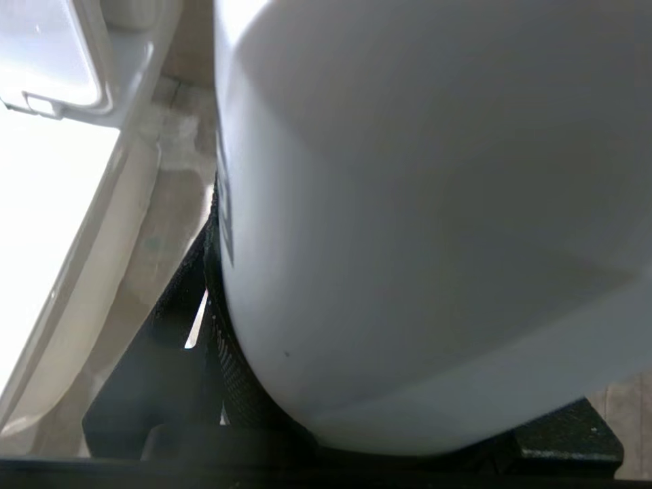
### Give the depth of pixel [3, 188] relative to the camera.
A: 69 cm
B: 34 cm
B: 34 cm

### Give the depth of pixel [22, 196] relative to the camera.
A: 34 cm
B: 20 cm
A: 34 cm

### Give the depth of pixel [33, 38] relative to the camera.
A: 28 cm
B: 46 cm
A: 28 cm

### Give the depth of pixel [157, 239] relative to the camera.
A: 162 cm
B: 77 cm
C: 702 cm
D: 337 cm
B: 77 cm

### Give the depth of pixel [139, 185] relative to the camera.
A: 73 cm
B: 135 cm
A: 73 cm

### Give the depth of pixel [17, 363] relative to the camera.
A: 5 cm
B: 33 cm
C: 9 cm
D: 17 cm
B: 33 cm

